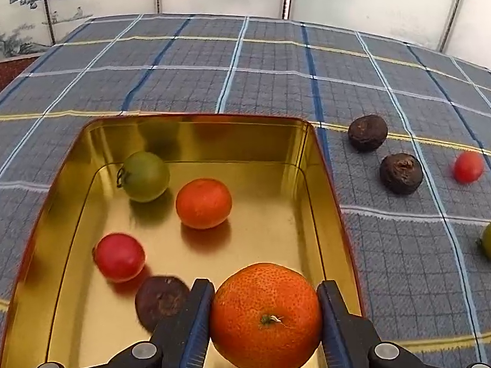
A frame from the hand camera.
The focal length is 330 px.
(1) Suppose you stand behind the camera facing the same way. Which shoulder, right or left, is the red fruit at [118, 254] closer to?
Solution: left
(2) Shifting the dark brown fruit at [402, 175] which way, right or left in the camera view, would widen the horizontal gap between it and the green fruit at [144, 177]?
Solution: right
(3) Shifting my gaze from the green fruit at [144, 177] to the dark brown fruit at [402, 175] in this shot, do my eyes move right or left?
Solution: right
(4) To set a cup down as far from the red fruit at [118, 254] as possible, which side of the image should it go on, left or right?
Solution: right
